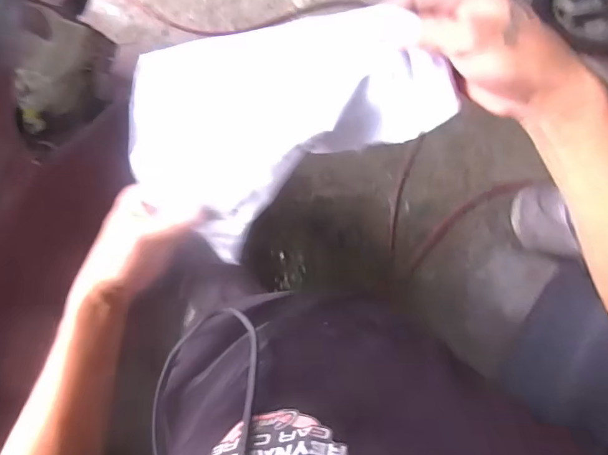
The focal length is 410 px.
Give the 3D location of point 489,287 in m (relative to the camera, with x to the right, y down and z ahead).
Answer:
(0.624, 0.199, 1.593)

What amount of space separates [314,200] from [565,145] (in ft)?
3.84

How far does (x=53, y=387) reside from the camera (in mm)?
346

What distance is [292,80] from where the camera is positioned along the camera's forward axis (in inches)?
14.28

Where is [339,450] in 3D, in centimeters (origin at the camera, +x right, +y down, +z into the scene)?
(1.6, 11.9, 23.9)

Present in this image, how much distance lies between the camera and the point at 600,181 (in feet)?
1.03

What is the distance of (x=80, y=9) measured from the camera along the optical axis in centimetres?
93.1

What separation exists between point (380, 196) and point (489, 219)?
1.368 ft

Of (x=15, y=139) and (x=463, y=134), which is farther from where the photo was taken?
(x=463, y=134)

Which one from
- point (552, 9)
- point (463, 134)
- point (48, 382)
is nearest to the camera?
point (48, 382)

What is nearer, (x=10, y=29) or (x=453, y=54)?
(x=453, y=54)

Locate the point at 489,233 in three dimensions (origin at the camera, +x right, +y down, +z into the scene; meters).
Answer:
(0.638, 0.009, 1.602)

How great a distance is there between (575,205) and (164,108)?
13.36 inches

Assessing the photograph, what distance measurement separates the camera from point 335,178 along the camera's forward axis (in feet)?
4.82

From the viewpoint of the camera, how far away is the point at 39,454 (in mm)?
329

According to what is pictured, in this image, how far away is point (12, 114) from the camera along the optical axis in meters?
0.49

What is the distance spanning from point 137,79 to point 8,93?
289 millimetres

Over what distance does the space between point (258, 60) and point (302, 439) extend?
0.967ft

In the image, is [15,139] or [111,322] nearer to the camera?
[111,322]

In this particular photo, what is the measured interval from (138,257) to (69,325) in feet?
0.31

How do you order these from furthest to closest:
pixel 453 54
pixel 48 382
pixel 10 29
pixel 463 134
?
pixel 463 134, pixel 10 29, pixel 48 382, pixel 453 54

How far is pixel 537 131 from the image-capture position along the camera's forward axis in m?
0.33

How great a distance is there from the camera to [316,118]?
362mm
